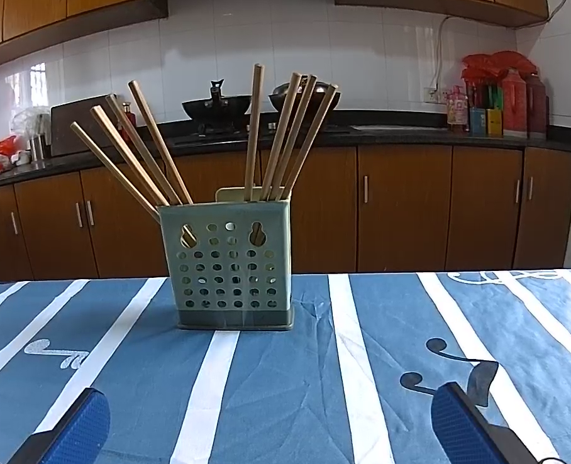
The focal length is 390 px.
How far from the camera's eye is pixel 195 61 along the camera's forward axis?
187.9cm

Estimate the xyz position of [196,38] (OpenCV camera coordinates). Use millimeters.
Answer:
(-456, -1037, 1845)

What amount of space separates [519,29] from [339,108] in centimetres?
127.5

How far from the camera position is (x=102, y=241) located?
5.050 ft

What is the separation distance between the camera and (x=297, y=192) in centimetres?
152.4

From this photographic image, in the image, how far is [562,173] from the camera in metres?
1.516

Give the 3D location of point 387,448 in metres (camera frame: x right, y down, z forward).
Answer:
(0.075, 0.153, 0.240)

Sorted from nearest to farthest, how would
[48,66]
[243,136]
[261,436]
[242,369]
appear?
[261,436] < [242,369] < [243,136] < [48,66]

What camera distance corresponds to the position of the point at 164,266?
158.5cm

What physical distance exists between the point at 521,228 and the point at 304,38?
1.429 meters

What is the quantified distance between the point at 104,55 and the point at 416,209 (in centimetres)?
179.8

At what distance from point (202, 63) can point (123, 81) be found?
44.4 cm

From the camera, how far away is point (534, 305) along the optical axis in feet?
1.409

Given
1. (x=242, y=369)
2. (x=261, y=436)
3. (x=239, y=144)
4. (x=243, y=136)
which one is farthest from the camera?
(x=243, y=136)

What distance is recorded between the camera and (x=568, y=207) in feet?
5.135

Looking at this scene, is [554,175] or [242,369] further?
[554,175]

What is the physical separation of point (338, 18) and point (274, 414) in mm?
2046

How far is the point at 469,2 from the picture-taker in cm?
154.5

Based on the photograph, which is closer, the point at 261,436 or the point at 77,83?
the point at 261,436

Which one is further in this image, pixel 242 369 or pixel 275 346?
pixel 275 346

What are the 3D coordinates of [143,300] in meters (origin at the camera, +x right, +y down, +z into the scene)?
(-0.189, 0.088, 0.485)

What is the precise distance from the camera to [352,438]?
0.252 meters

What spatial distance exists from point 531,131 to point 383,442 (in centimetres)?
198.2
